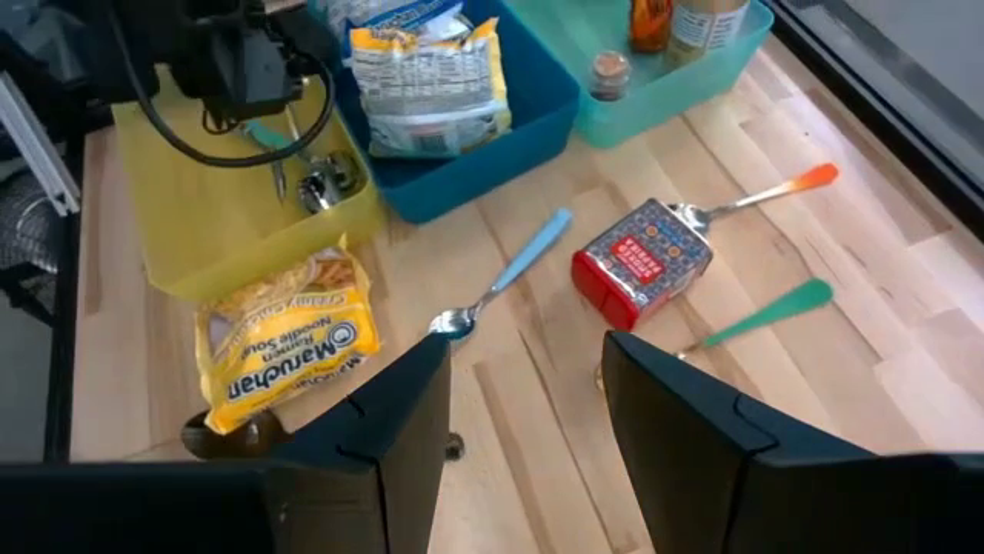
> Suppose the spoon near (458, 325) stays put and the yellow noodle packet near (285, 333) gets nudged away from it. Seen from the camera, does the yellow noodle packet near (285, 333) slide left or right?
left
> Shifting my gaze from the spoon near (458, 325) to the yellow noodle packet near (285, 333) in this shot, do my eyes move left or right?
left
